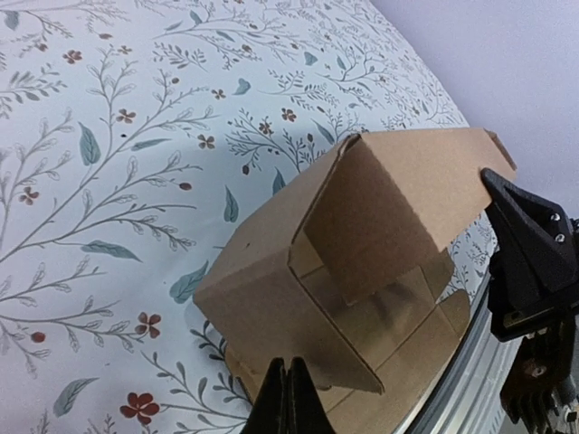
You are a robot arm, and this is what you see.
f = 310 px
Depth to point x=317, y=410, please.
About 65 mm.

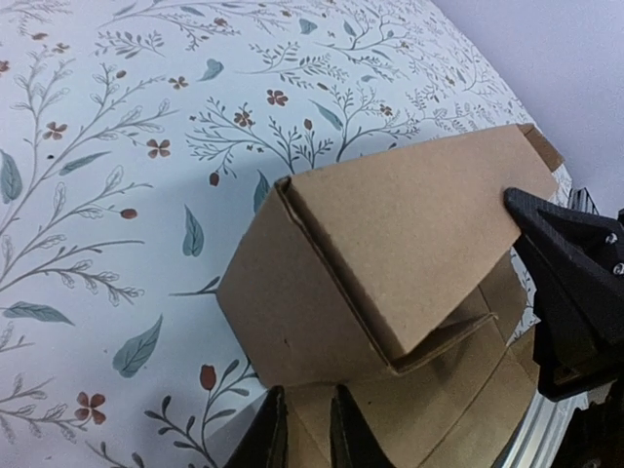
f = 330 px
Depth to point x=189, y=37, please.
About 209 mm.

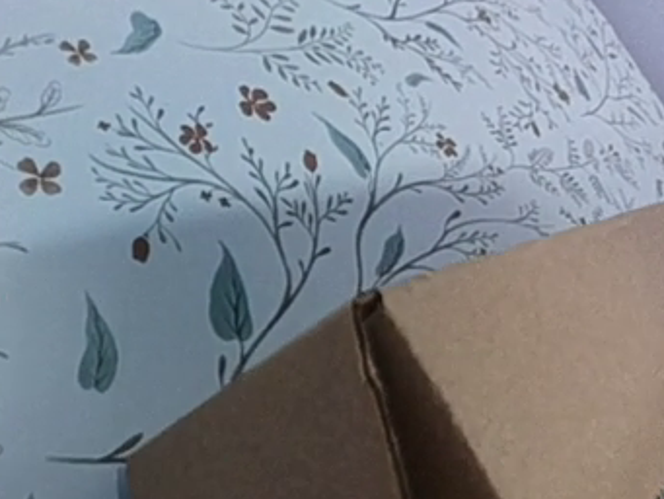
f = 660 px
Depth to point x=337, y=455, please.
About 89 mm.

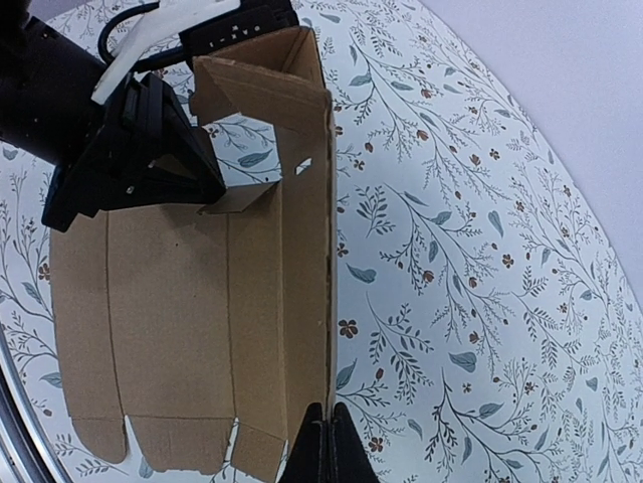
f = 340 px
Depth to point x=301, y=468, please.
About 63 mm.

